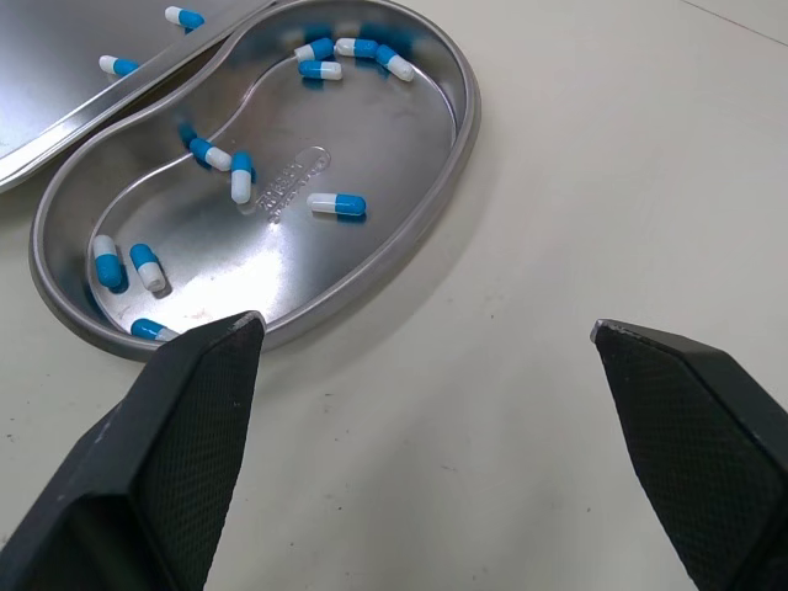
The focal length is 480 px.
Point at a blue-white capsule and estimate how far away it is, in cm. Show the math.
Pixel: (340, 203)
Opposite edges: (308, 204), (365, 204)
Apparent size = 365 - 308 = 57 px
Physical size ~ 2.3 cm
Depth = focal length * physical size / apparent size = 480 * 2.3 / 57 = 19.4 cm
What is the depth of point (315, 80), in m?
0.213
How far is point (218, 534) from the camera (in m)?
0.073
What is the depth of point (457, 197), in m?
0.187
